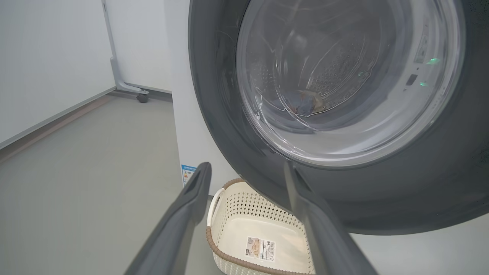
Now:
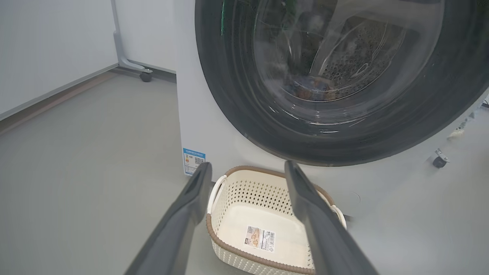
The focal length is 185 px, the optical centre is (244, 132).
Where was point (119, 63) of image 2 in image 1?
[116, 86]
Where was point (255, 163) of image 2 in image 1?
hidden
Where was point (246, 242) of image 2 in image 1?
[246, 253]
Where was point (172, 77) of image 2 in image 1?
[168, 96]
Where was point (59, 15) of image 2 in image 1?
[59, 45]
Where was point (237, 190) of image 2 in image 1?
[236, 202]
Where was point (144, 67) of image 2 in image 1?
[141, 89]
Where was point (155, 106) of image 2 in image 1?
[152, 126]
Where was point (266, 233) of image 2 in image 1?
[266, 243]
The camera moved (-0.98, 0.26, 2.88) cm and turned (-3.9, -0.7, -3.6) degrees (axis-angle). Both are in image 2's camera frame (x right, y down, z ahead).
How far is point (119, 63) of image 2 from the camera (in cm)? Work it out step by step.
In image 1: (116, 86)
Lens distortion: small
With the camera's turn undone = (116, 86) rotated by (3.9, 0.7, 3.6) degrees = (120, 65)
Parallax in y = 65 − 63 = 2 px, too small to triangulate
Depth by eye ≈ 102.9 cm
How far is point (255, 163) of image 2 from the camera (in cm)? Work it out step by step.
In image 1: hidden, so can't triangulate
Depth by eye ≈ 47.8 cm
